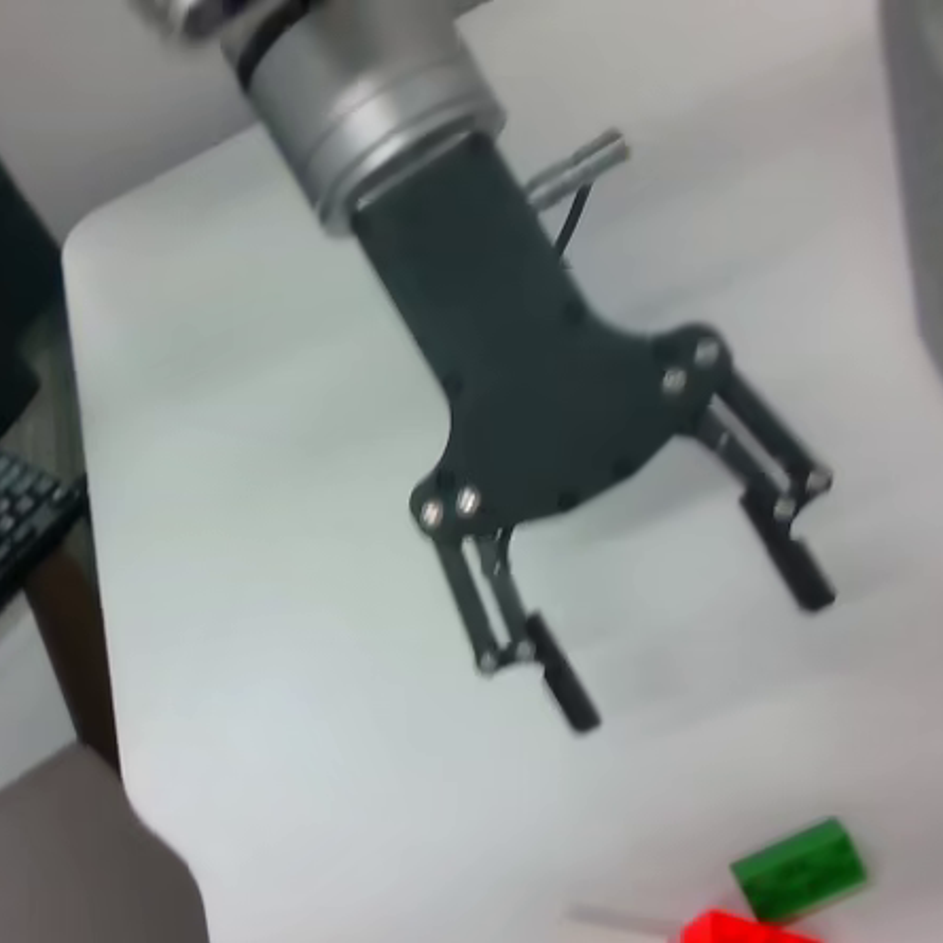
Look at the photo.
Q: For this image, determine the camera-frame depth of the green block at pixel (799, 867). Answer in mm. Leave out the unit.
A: 347
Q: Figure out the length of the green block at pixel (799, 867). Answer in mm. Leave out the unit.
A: 32
